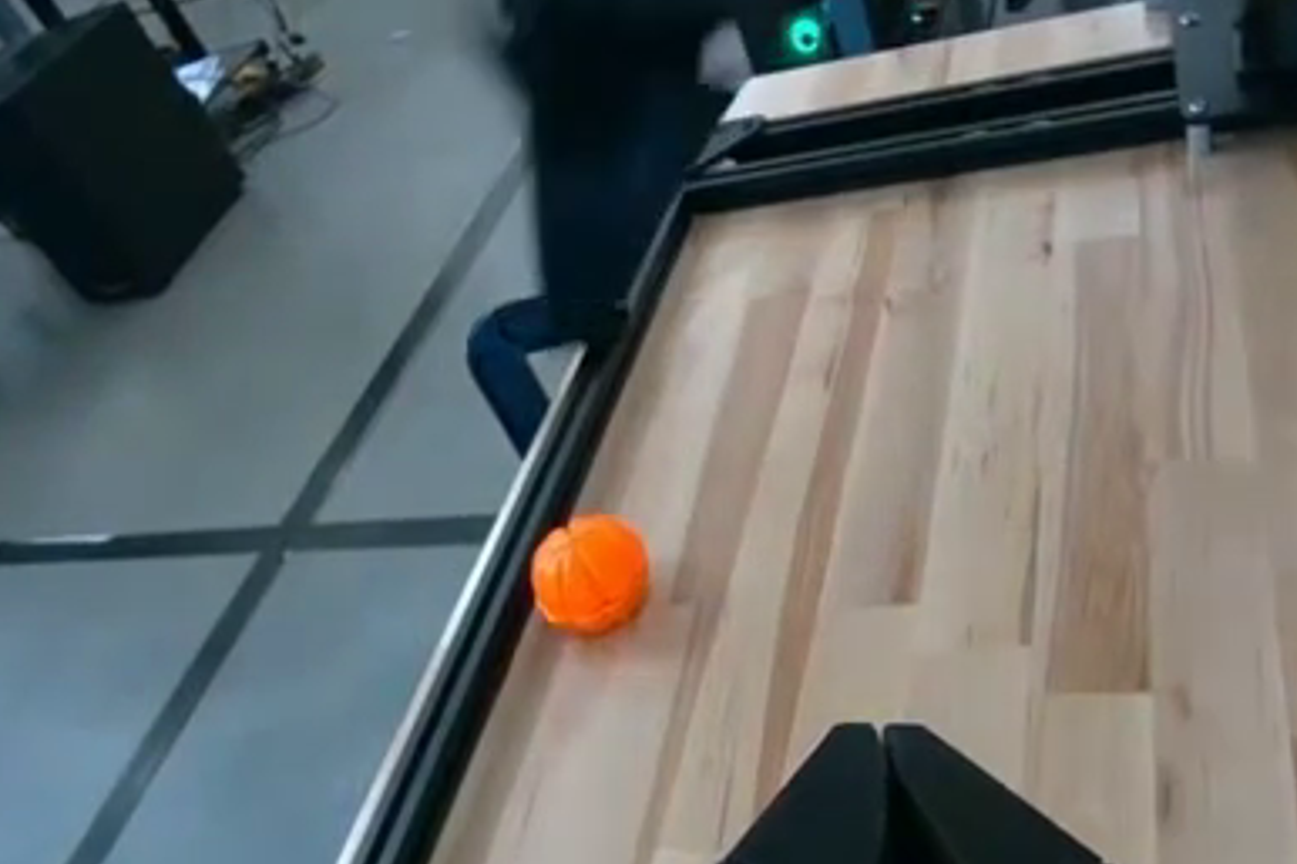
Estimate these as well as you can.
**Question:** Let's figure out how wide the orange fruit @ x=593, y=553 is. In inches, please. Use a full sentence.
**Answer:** The real width of the orange fruit @ x=593, y=553 is roughly 1.9 inches.

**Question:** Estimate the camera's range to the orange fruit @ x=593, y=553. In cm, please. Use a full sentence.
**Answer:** The camera sees the orange fruit @ x=593, y=553 at a depth of 46.9 centimetres.

